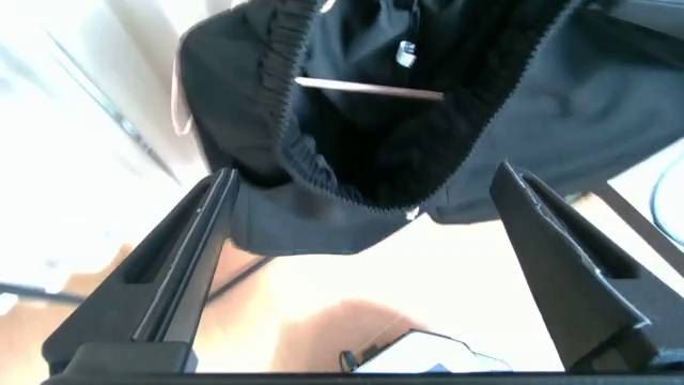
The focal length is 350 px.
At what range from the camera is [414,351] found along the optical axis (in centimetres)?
98.5

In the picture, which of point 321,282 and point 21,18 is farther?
point 321,282

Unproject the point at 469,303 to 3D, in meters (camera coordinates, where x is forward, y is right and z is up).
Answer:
(1.291, 0.485, -0.409)

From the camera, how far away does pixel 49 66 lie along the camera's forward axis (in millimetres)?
643

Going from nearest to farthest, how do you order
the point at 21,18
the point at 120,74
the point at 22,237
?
the point at 21,18, the point at 120,74, the point at 22,237

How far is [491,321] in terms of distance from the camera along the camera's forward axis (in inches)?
49.98

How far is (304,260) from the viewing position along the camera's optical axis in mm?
1318

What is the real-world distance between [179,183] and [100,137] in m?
0.32

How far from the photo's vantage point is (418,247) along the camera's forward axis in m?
1.36

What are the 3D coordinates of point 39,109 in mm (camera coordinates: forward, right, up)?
(706, -608, 169)

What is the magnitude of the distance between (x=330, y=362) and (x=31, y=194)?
982 mm

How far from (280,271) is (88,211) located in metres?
0.64

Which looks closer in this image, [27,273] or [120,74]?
[120,74]

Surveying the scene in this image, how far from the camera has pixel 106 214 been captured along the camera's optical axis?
1072 millimetres

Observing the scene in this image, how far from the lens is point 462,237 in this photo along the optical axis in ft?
4.57

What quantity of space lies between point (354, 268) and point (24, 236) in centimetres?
100.6

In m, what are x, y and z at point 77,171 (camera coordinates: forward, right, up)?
(0.880, -0.661, 0.053)

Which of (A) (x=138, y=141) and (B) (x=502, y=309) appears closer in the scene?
(A) (x=138, y=141)

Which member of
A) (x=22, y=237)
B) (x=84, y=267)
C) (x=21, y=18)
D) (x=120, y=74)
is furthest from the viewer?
(x=84, y=267)

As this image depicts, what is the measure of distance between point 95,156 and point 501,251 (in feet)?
4.58

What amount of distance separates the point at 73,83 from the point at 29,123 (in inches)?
5.34

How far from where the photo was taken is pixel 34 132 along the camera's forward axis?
2.416 feet

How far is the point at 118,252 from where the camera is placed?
49.08 inches
